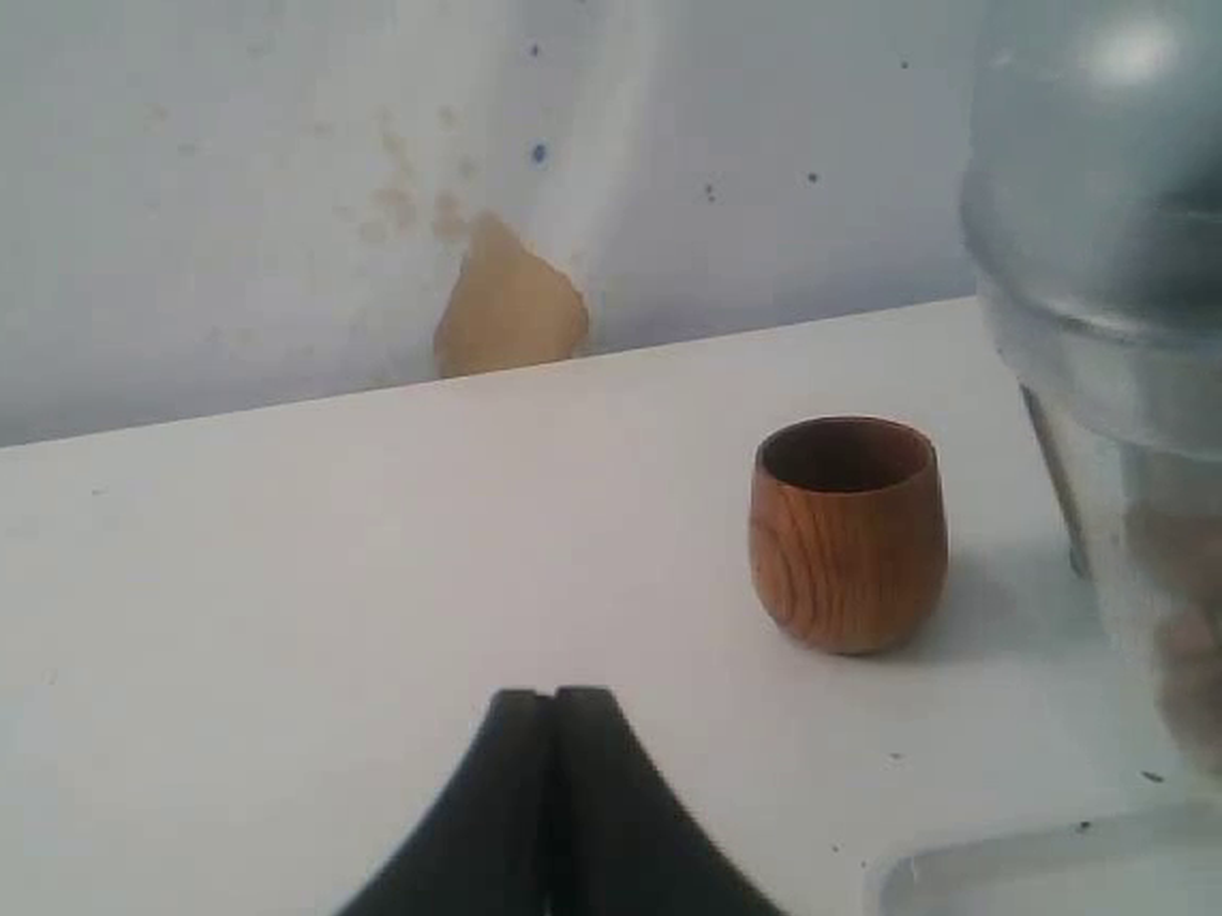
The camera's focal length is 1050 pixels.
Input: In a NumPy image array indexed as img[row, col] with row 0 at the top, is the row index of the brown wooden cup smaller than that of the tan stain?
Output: no
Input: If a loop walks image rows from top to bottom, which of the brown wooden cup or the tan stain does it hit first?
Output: the tan stain
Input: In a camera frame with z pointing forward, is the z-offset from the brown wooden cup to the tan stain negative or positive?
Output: positive
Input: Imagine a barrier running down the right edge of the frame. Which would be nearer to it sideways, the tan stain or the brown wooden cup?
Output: the brown wooden cup
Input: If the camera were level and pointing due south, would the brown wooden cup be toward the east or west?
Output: west
